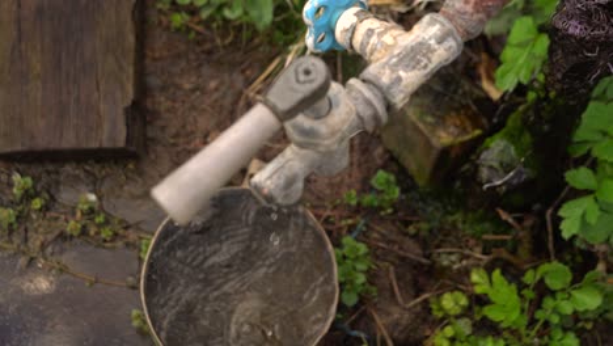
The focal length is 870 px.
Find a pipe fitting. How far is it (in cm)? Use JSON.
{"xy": [414, 59], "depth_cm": 62.1}
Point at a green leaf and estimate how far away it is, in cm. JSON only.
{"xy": [521, 54], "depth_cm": 73.6}
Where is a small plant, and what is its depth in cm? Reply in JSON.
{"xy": [354, 270], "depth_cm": 89.3}
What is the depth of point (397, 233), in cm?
92.9
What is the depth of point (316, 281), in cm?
82.6
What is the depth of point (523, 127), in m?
0.83
